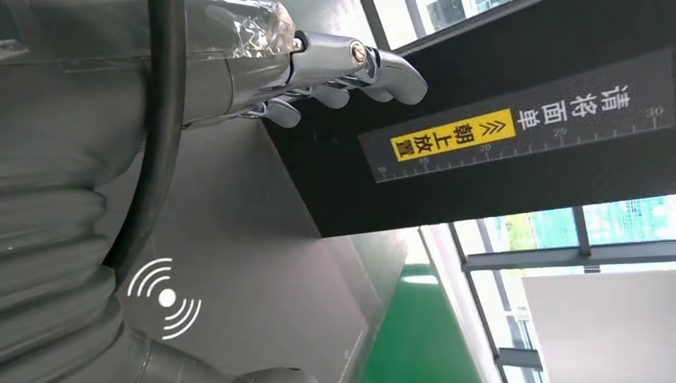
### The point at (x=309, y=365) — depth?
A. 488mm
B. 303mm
B. 303mm

